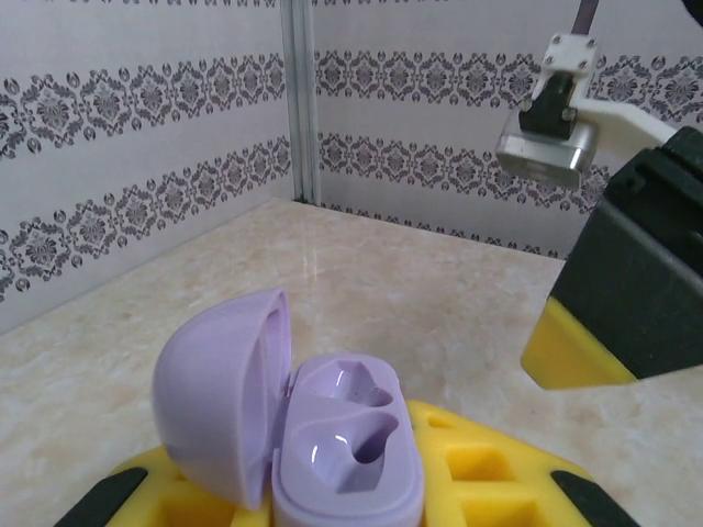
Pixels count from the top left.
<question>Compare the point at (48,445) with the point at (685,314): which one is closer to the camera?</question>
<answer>the point at (685,314)</answer>
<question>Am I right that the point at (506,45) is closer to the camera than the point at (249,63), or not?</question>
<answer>yes</answer>
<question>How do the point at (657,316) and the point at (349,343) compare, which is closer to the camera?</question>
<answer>the point at (657,316)</answer>
